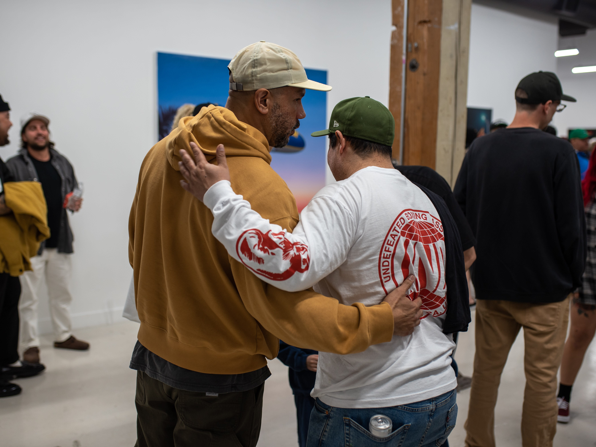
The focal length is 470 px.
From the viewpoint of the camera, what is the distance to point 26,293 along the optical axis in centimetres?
370

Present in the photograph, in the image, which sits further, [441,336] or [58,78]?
[58,78]

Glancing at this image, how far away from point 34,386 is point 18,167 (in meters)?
1.65

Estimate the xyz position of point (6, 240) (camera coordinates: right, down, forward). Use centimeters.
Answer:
(-189, 11, 303)

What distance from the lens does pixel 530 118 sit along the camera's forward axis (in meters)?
2.30

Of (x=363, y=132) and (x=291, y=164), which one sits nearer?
(x=363, y=132)

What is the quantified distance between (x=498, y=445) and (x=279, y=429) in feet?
4.13

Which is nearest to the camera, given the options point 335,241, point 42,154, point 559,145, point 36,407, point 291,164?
point 335,241

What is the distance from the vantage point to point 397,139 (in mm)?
2626

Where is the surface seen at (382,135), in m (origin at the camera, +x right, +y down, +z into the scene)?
(0.24, -0.25, 1.33)

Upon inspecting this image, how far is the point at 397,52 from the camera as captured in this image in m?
2.59

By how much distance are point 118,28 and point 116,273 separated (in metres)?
2.29

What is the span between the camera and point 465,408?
3.04 metres

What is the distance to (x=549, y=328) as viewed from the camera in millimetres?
2201

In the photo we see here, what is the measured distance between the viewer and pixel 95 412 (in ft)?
9.78

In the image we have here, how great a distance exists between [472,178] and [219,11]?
347 centimetres

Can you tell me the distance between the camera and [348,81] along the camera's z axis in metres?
5.62

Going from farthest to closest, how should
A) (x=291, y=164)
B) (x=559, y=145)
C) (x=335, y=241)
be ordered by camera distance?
(x=291, y=164) > (x=559, y=145) > (x=335, y=241)

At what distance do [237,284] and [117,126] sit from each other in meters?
3.75

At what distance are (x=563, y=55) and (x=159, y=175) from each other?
11819mm

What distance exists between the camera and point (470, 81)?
6.86 m

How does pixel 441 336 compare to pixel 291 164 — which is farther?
pixel 291 164

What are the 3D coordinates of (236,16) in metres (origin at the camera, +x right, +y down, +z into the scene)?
(-0.63, -2.14, 4.84)
